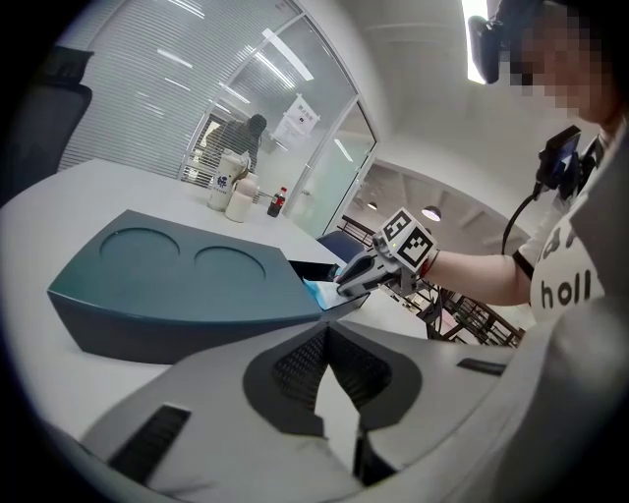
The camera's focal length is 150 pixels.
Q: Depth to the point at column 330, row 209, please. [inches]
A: 88.6 inches
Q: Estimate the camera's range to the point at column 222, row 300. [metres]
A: 0.106 metres
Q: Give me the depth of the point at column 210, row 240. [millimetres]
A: 167 millimetres
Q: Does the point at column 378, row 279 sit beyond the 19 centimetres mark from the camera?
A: Yes
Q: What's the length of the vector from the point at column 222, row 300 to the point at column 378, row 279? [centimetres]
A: 22.9 centimetres
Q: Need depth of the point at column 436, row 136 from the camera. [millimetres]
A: 1728 millimetres
